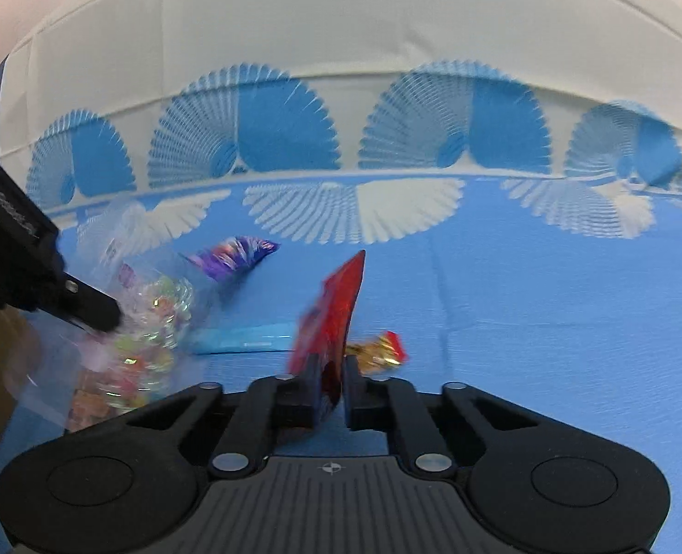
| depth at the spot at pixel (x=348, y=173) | 43.4 centimetres |
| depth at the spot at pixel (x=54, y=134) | 38.9 centimetres |
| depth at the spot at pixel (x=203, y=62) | 36.7 centimetres |
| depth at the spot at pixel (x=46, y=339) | 25.0 centimetres |
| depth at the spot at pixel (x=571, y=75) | 34.1 centimetres |
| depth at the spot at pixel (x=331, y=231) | 34.2 centimetres |
